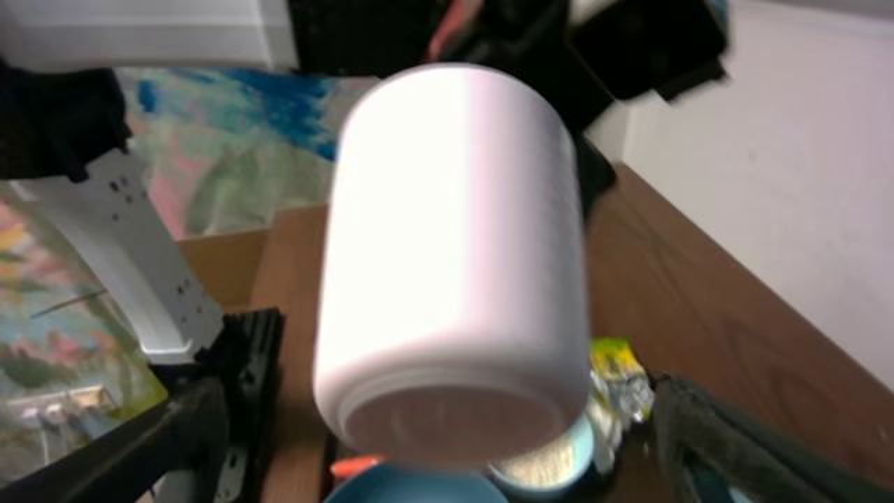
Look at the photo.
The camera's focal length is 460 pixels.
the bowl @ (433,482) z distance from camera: 44.1 cm.
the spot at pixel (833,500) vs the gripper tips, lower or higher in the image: Lower.
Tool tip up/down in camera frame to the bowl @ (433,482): Down.
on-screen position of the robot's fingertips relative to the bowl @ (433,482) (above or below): Above.
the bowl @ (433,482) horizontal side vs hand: Left.
